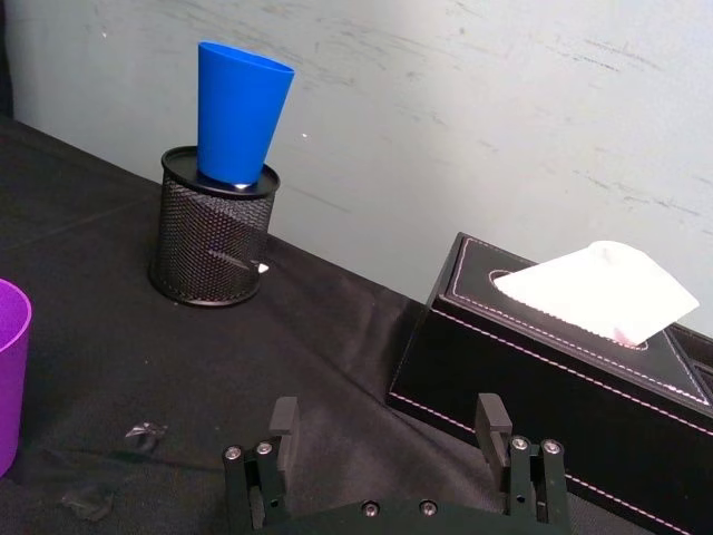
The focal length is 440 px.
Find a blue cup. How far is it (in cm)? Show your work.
Position in the image: (237, 112)
Opposite edges: (197, 106), (275, 129)
Span in the image = sqrt((275 - 197)^2 + (129 - 106)^2) = 81 px
Real span: about 5.2 cm
Distance = focal length * real span / span in the image = 440 * 5.2 / 81 = 28.2 cm
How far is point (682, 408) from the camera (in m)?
0.243
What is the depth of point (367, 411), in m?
0.291
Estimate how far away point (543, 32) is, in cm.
53.1
